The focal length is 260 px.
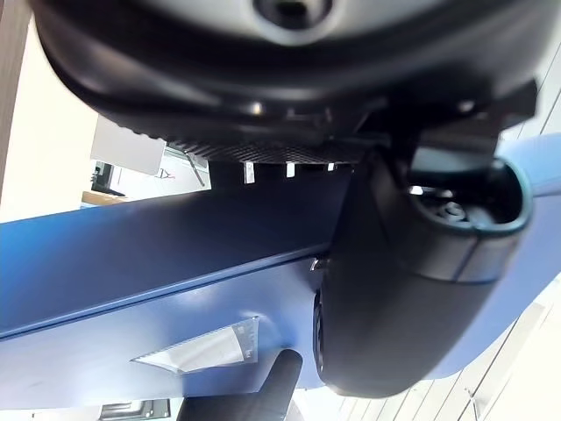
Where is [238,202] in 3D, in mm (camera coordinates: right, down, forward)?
(-19, -8, 94)

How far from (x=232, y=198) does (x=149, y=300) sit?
0.138ft

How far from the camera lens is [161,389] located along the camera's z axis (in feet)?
0.39

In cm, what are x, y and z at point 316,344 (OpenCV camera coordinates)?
(1.0, 5.0, 10.8)

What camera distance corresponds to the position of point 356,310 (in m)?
0.07

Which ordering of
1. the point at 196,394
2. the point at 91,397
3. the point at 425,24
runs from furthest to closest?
the point at 196,394 → the point at 91,397 → the point at 425,24

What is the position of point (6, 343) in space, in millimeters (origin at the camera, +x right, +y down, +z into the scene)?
(-86, 36, 76)

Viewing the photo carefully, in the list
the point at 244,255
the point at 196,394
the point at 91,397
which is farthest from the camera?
the point at 196,394

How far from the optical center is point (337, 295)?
71 millimetres

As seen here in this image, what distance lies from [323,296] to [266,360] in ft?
0.22

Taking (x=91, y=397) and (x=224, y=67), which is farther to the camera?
(x=91, y=397)

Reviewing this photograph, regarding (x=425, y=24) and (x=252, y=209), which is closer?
(x=425, y=24)

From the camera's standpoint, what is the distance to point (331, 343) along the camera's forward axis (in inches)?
3.10

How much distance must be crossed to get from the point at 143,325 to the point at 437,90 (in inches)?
4.05

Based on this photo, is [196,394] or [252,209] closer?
[252,209]

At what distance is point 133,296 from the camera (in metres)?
0.08

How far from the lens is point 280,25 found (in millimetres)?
44

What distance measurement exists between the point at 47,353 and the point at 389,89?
0.12 m

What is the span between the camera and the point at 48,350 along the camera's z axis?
83mm

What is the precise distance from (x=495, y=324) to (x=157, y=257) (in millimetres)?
182

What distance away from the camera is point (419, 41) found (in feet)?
0.14

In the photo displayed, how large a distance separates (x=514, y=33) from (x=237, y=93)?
46 millimetres

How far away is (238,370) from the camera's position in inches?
4.93
